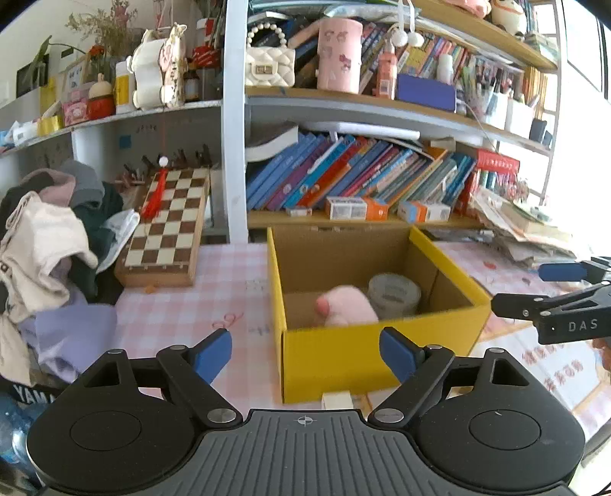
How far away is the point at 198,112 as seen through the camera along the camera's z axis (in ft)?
2.30

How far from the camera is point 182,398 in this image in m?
0.07

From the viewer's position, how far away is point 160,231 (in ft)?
1.53

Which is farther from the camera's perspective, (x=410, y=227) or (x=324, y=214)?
(x=324, y=214)

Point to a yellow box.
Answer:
[374,354]

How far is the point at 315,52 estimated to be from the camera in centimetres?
49.7

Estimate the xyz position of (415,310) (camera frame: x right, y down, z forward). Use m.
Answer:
(0.161, 0.070, 0.400)

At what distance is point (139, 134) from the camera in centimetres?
69.4

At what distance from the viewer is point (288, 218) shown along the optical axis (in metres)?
0.65

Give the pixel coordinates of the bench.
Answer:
(184, 305)

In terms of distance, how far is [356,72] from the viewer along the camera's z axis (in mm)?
466

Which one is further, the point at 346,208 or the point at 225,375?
the point at 346,208

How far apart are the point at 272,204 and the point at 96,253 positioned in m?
0.41

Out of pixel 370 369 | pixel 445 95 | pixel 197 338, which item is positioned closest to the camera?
pixel 370 369

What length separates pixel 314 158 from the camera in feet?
2.06

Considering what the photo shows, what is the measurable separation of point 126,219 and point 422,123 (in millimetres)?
820

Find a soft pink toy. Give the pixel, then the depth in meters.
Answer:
(347, 305), 0.332 meters

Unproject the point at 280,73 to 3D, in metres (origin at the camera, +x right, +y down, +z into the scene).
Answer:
(-0.052, -0.368, 0.464)

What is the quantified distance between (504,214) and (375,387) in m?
0.63

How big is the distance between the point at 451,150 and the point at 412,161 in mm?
186
